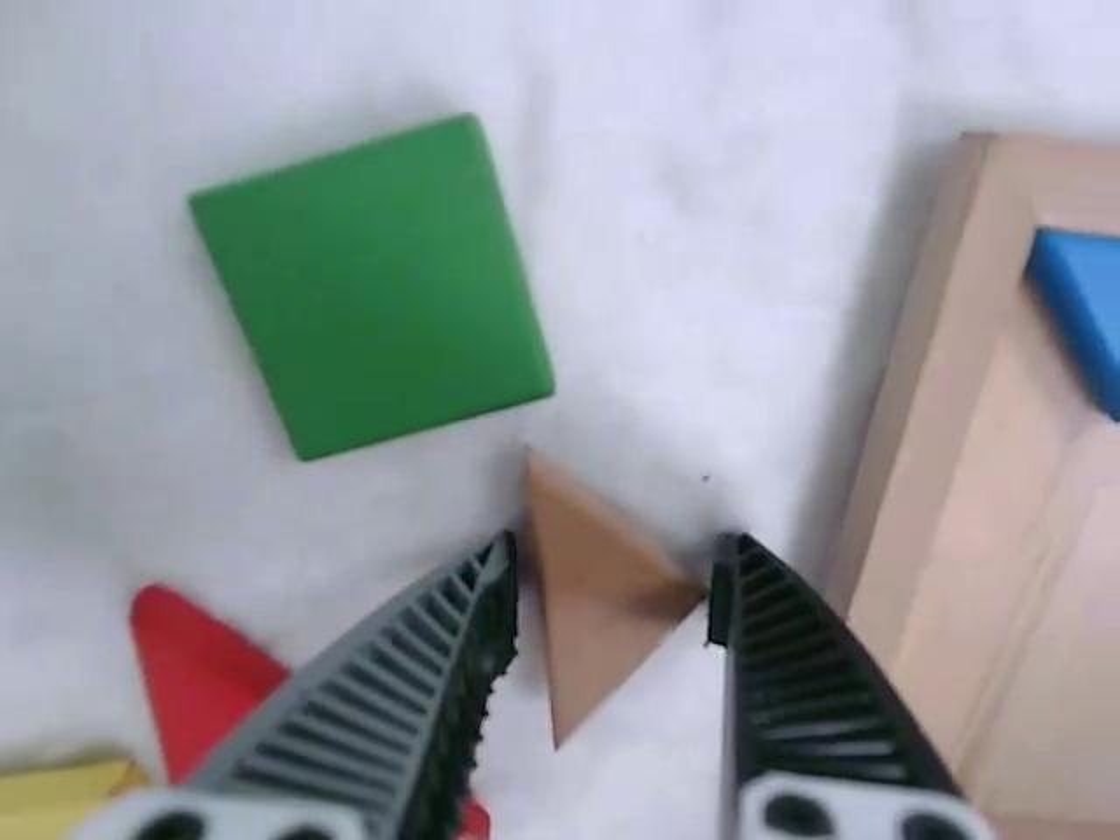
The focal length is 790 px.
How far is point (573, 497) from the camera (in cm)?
10.7
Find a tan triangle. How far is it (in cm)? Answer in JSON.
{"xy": [613, 590], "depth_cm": 11.0}
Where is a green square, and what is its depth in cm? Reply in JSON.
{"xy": [368, 261], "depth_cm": 9.4}
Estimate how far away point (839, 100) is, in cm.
9.6
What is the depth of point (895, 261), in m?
0.10
